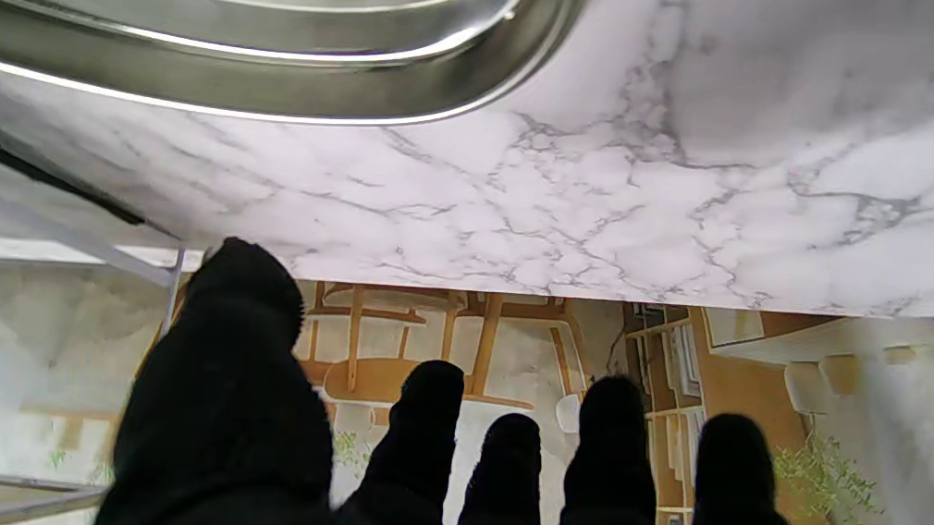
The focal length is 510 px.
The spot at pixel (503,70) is 0.02 metres above the counter.
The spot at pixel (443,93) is 0.02 metres above the counter.
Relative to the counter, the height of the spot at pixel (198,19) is 0.00 metres.
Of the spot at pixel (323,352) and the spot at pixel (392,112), the spot at pixel (323,352) is higher.
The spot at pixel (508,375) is 0.06 metres above the counter.
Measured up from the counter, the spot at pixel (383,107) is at 0.02 metres.
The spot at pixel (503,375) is 0.06 metres above the counter.
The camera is 0.10 metres above the counter.
